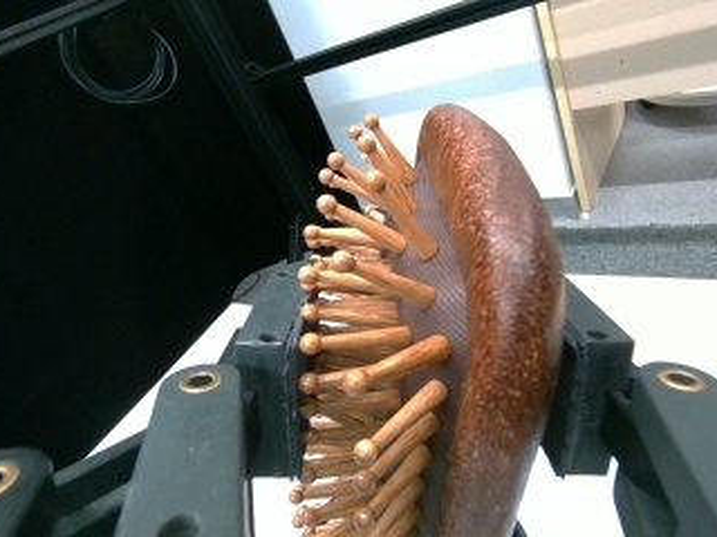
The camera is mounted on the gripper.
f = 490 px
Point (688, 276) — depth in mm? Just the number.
1096
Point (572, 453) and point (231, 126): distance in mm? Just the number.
1498
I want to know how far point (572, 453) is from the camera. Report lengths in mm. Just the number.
84
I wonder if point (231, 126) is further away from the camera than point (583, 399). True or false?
true
